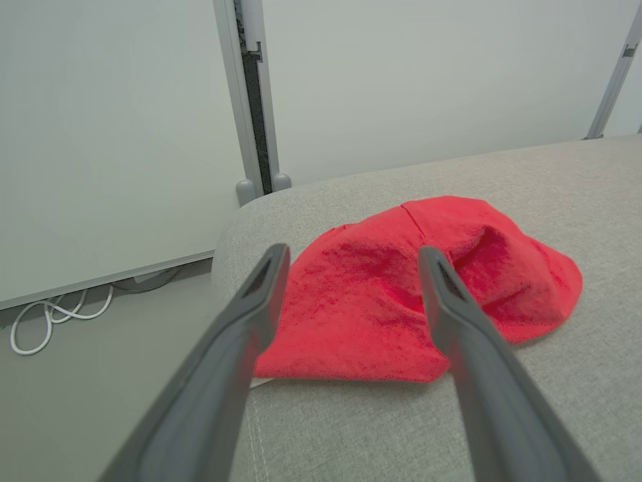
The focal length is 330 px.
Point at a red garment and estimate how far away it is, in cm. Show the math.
Location: (399, 295)
Edge pixels: (378, 213), (437, 378)
Apparent span = √((437 − 378)² + (378 − 213)²) = 175 px
Real span ≈ 10.9 cm
Depth = focal length × real span ÷ apparent span = 330 × 10.9 ÷ 175 = 20.6 cm
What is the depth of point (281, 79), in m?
0.62
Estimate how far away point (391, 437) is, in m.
0.19
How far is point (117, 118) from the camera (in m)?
0.55
